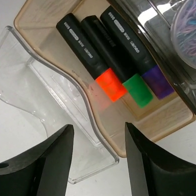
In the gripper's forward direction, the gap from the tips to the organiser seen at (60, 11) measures 5 inches.
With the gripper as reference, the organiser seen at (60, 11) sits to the left.
